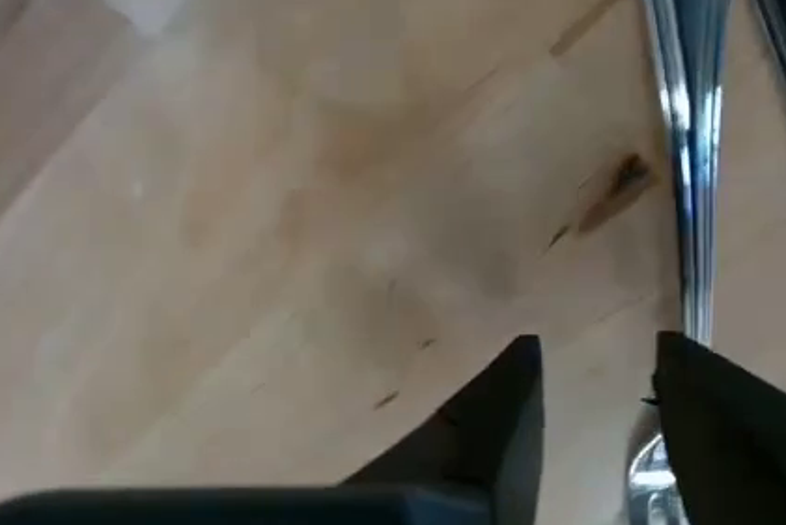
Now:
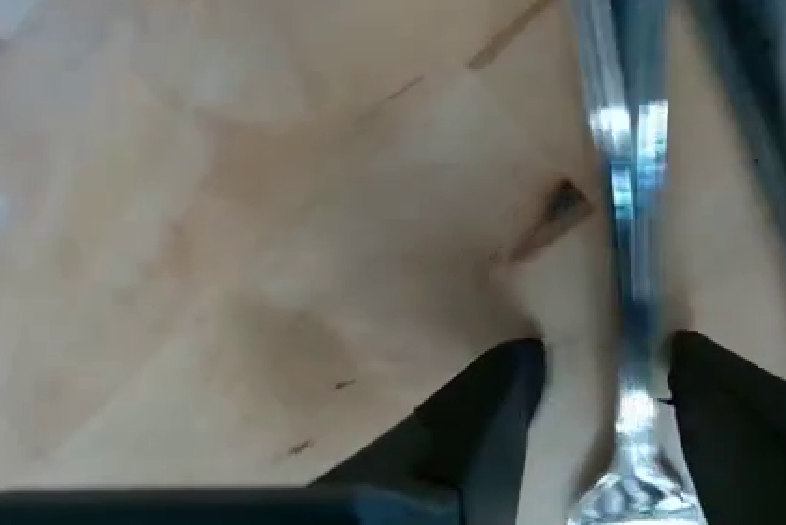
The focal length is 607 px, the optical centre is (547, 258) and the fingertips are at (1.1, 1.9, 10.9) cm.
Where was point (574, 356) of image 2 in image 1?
[637, 314]
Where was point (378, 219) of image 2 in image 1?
[462, 194]
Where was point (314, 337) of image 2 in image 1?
[403, 302]
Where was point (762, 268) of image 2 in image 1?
out of view
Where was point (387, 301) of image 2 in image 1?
[468, 269]
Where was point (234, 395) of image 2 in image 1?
[333, 352]
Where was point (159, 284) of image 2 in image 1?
[275, 253]
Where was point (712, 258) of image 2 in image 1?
[766, 221]
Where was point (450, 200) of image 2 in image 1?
[529, 176]
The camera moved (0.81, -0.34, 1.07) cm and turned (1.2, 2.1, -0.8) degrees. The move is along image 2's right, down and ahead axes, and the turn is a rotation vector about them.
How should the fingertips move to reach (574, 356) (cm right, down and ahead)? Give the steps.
In image 1: (637, 314)
Lens distortion: small
With the camera's turn undone = (637, 314) rotated by (-1.2, -2.1, 0.8) degrees = (614, 328)
Shift in x = 614 - 574 = 40 px
Pixels from centre = 614 - 547 = 67 px
Depth = (focal length · move right - pixels from centre · move ahead) / shift = (607 · 0.81 - 67 · 1.07) / 40 = (491.67 - 71.69) / 40 = 419.98 / 40 = 10.5 cm
Right of the camera = (x - centre x) · depth / focal length = (574 - 547) · 10.5 / 607 = 0.5 cm
Down from the camera = (y - centre y) · depth / focal length = (356 - 258) · 10.5 / 607 = 1.7 cm
From the fingertips = (right, down, depth) - fingertips = (0.5, 1.7, 10.5) - (1.1, 1.9, 10.9) = (-0.6, -0.2, -0.4) cm
If I closed now, would that point be between the fingertips? yes
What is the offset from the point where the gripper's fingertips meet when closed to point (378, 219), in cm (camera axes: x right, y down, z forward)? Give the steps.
In image 1: (462, 194)
Lens distortion: small
With the camera's turn undone = (462, 194) rotated by (-1.2, -2.1, 0.8) degrees = (440, 205)
Shift in x = 440 - 378 = 62 px
Pixels from centre = 440 - 547 = -107 px
Depth = (focal length · move right - pixels from centre · move ahead) / shift = (607 · 0.81 - (-107) · 1.07) / 62 = (491.67 - (-114.49)) / 62 = 606.16 / 62 = 9.8 cm
Right of the camera = (x - centre x) · depth / focal length = (378 - 547) · 9.8 / 607 = -2.7 cm
Down from the camera = (y - centre y) · depth / focal length = (219 - 258) · 9.8 / 607 = -0.6 cm
From the fingertips = (right, down, depth) - fingertips = (-2.7, -0.6, 9.8) - (1.1, 1.9, 10.9) = (-3.8, -2.5, -1.1) cm
If I closed now, would that point be between the fingertips? no
